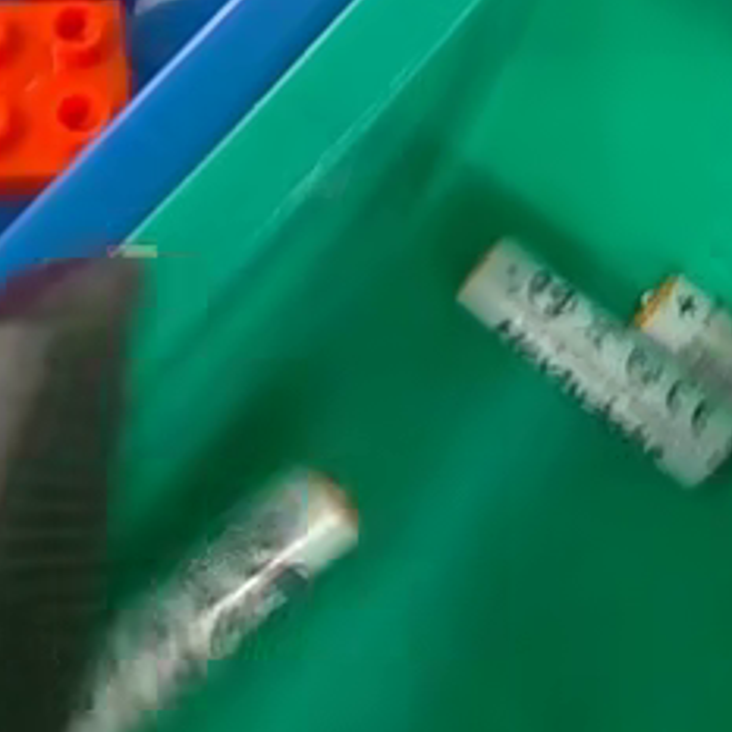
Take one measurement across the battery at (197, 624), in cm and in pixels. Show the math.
Physical size ≈ 1.4 cm
Edges: (162, 587), (226, 655)
Size in pixels = √((226 - 162)² + (655 - 587)²) = 93 px
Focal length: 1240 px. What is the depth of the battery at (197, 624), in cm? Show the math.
Depth = focal length × physical size / size in pixels = 1240 × 1.4 / 93 = 18.7 cm
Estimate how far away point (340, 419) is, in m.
0.200
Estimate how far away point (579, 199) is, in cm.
20.8
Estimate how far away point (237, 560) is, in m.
0.186
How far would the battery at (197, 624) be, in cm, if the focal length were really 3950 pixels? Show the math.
Depth = focal length × physical size / size in pixels = 3950 × 1.4 / 93 = 59.5 cm
